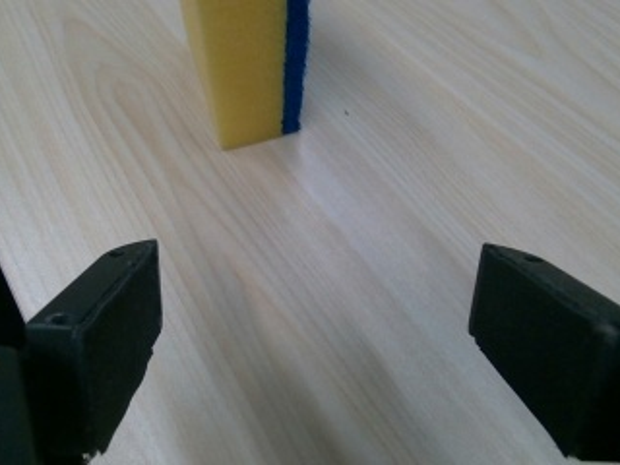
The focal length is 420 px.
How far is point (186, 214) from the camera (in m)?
0.155
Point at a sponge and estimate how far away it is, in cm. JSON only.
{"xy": [248, 33], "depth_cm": 12.3}
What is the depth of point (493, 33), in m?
0.194
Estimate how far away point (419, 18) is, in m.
0.199
